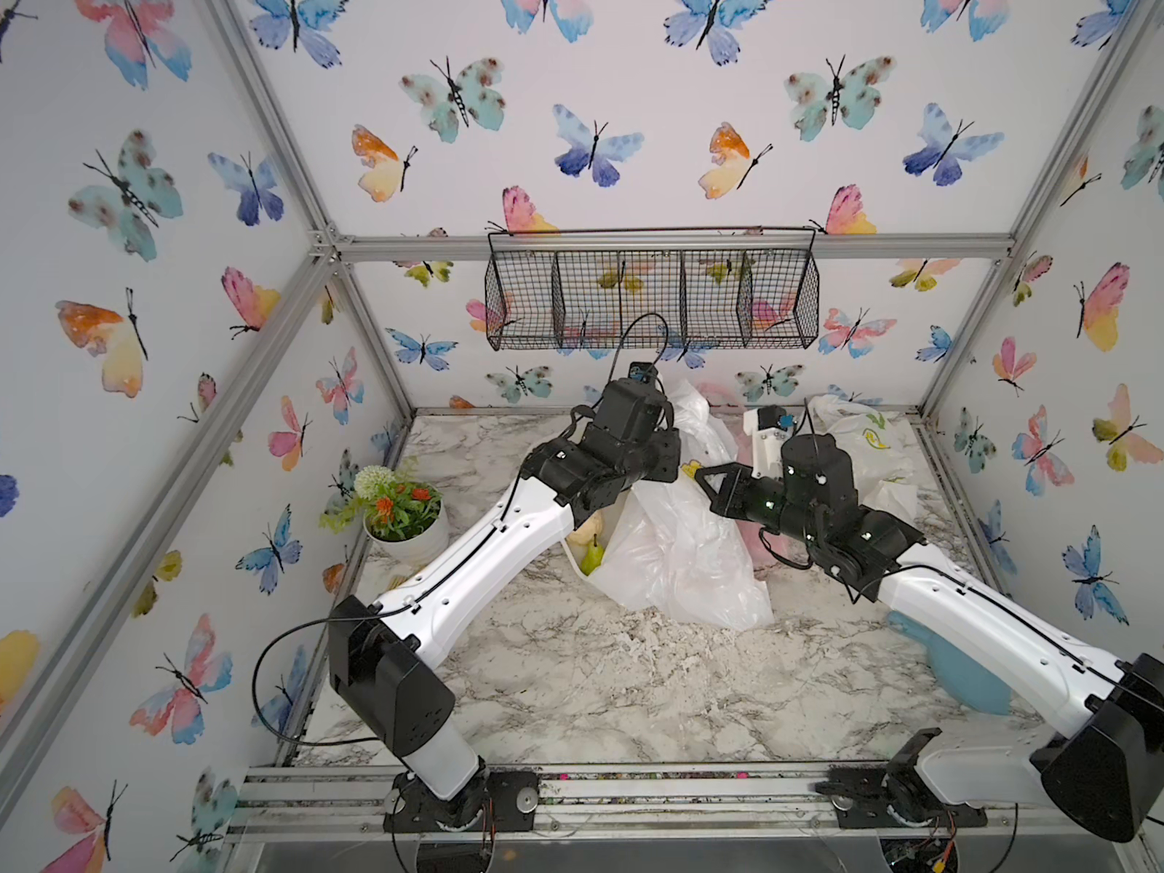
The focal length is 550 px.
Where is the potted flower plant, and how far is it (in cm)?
(404, 521), 85.4 cm
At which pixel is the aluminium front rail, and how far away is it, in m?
(705, 798), 0.767 m
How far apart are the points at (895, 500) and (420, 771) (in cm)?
77.9
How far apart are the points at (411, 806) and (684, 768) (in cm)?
37.8
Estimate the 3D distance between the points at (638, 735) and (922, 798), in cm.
37.5
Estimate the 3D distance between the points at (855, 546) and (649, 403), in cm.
25.1
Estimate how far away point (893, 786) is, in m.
0.67
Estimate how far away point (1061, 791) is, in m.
0.45
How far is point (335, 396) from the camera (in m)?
1.02
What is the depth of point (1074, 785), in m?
0.43
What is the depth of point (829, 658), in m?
0.88
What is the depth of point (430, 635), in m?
0.43
